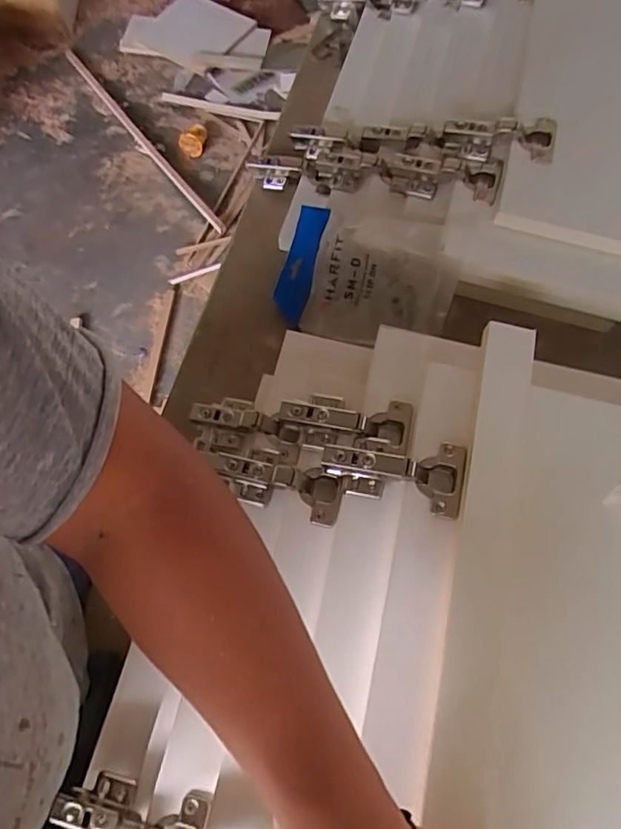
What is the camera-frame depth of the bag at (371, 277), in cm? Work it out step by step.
Opposite edges: (284, 260), (447, 311)
Actual size parallel to the image plane: about 18.2 cm
Apparent size = sqrt((447 - 284)^2 + (311 - 260)^2) = 171 px
Focal length: about 550 px
Depth = focal length * actual size / apparent size = 550 * 18.2 / 171 = 58.5 cm
